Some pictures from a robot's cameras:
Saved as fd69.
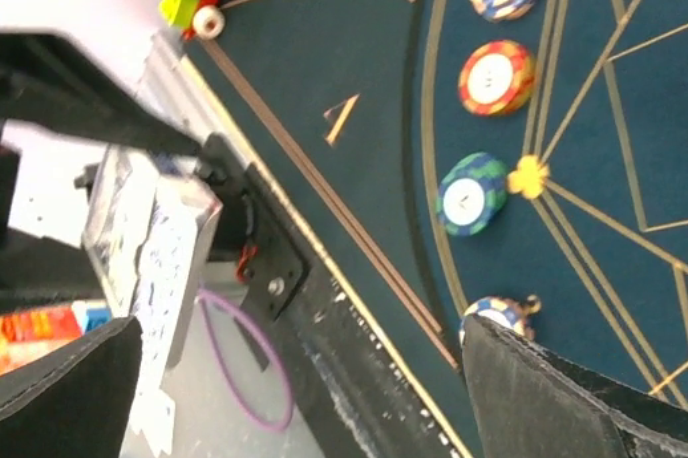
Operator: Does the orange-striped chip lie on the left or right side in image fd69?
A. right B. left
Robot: A
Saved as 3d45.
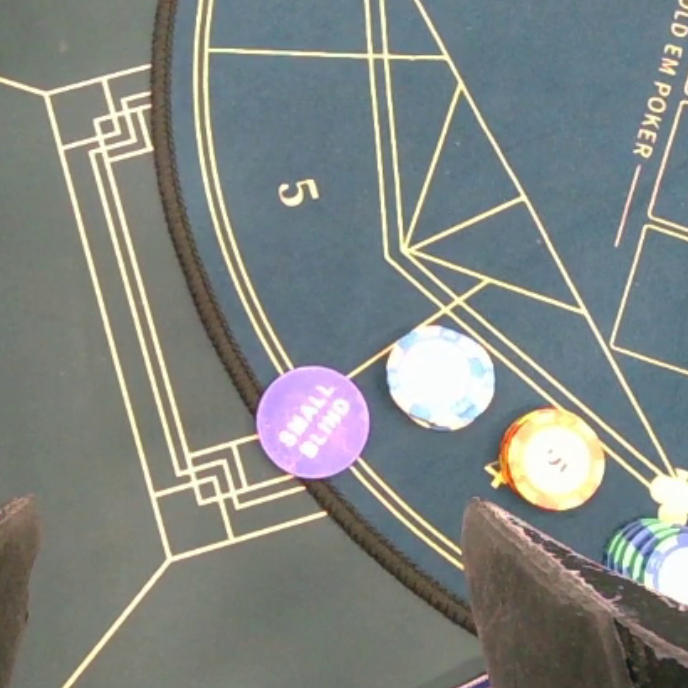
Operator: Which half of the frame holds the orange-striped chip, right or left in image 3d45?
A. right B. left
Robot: A
